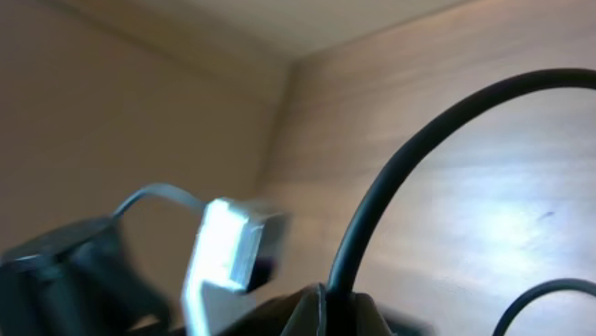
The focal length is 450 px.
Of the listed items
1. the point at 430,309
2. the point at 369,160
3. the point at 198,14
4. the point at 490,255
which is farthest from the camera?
the point at 198,14

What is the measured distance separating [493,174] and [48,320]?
1.432ft

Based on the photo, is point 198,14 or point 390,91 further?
point 198,14

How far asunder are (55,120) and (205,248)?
66.2 centimetres

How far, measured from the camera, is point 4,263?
0.24m

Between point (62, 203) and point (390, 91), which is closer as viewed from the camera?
point (390, 91)

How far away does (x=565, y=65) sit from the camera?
0.46 metres

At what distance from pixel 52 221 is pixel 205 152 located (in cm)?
28.2

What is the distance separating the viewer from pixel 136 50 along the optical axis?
2.731 feet

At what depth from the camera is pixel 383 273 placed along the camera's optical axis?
1.942ft

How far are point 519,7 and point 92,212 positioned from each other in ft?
2.46

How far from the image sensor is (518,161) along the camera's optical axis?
47.3 centimetres

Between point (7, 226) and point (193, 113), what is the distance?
0.35 m

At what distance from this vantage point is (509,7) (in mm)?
541

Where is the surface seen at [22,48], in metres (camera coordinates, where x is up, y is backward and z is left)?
(0.194, -0.757, 0.444)

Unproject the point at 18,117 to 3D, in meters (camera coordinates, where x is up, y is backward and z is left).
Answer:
(0.083, -0.762, 0.450)

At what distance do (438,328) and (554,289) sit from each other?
14.2cm

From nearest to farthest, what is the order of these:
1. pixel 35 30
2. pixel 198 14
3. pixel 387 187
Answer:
1. pixel 387 187
2. pixel 35 30
3. pixel 198 14

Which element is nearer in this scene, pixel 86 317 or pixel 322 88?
pixel 86 317

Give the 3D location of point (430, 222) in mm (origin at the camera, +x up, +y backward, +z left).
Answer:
(-68, -552, -167)

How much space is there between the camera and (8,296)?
0.24 meters

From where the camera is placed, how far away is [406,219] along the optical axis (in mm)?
587

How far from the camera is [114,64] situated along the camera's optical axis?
0.82 meters
